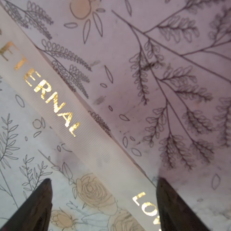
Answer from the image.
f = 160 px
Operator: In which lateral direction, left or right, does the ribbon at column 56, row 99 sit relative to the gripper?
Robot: Looks like left.
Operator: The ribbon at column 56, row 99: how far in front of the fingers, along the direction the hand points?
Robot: Approx. 20 mm.
